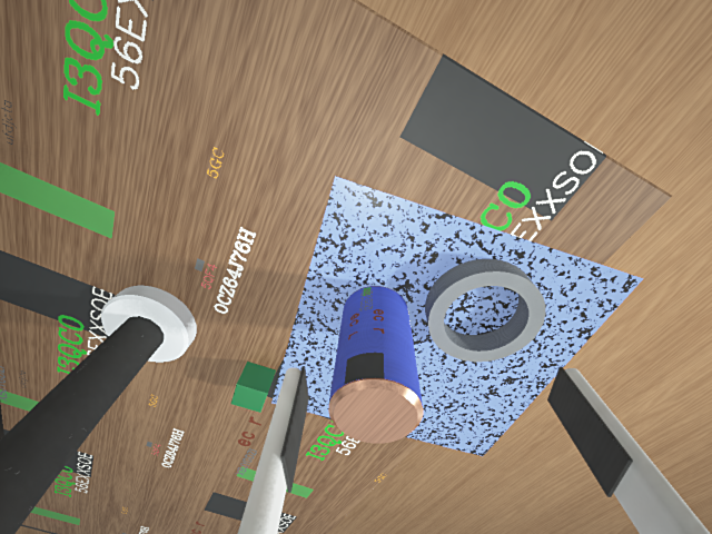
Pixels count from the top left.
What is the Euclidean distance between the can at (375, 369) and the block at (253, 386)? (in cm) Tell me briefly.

Close to 19.2cm.

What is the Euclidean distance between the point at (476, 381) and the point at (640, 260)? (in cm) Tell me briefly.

Close to 98.0cm.

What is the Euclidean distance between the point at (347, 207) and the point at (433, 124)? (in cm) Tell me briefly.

Close to 9.3cm.

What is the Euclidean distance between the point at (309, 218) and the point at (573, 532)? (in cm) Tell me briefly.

Close to 252.1cm.

